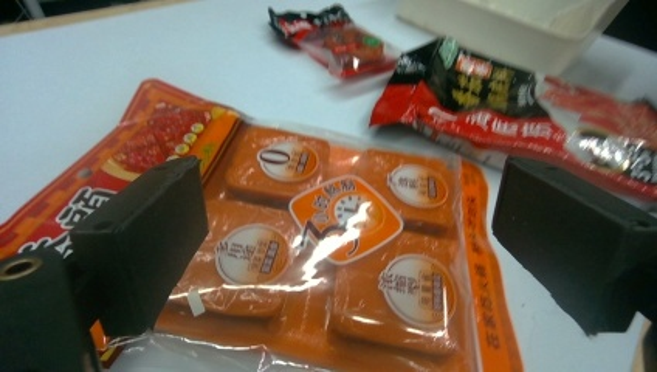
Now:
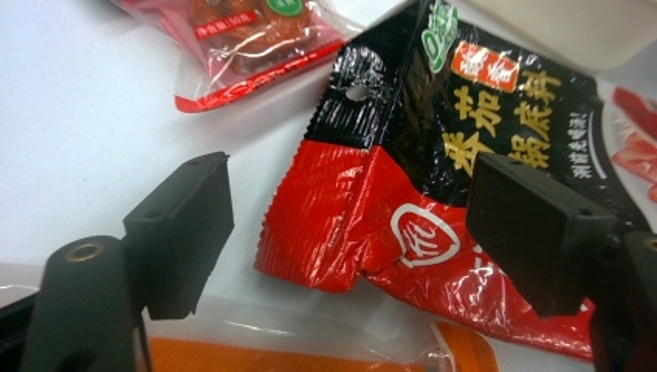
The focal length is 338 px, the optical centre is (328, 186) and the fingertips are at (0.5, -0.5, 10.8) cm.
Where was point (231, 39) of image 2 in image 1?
[349, 54]
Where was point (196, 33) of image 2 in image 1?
[333, 51]
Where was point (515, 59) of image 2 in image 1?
[489, 66]
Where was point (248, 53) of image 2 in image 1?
[356, 60]
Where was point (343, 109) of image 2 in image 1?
[403, 75]
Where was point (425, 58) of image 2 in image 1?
[441, 60]
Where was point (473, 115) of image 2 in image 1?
[468, 85]
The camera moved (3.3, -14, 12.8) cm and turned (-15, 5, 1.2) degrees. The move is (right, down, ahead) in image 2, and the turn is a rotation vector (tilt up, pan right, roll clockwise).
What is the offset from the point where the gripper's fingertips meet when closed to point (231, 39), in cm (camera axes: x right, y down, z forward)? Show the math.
In image 1: (349, 54)
Lens distortion: small
Without the rotation = (349, 54) rotated by (15, -5, -1.2) degrees = (316, -62)
Shift in y = -62 - 39 = -101 px
Pixels from centre = -62 - 186 = -248 px
Depth = (focal length * move down - pixels from centre * move ahead) / shift = (338 * (-14) - (-248) * 12.8) / (-101) = (-4732 - (-3174.4)) / (-101) = -1557.6 / (-101) = 15.4 cm
Right of the camera = (x - centre x) * depth / focal length = (231 - 328) * 15.4 / 338 = -4.4 cm
Down from the camera = (y - centre y) * depth / focal length = (39 - 186) * 15.4 / 338 = -6.7 cm
From the fingertips = (right, down, depth) - fingertips = (-4.4, -6.7, 15.4) - (0.5, -0.5, 10.8) = (-4.9, -6.2, 4.6) cm
Would closing now pinch that exact spot? no
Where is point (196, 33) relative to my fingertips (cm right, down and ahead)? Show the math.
In image 1: (333, 51)
Lens distortion: small
Without the rotation = (333, 51) rotated by (15, -5, -1.2) degrees = (297, -67)
Shift in x = 297 - 196 = 101 px
Pixels from centre = 297 - 328 = -31 px
Depth = (focal length * move right - pixels from centre * move ahead) / shift = (338 * 3.3 - (-31) * 12.8) / 101 = (1115.4 - (-396.8)) / 101 = 1512.2 / 101 = 15.0 cm
Right of the camera = (x - centre x) * depth / focal length = (196 - 328) * 15.0 / 338 = -5.9 cm
Down from the camera = (y - centre y) * depth / focal length = (33 - 186) * 15.0 / 338 = -6.8 cm
From the fingertips = (right, down, depth) - fingertips = (-5.9, -6.8, 15.0) - (0.5, -0.5, 10.8) = (-6.4, -6.3, 4.2) cm
Would closing now pinch that exact spot? no
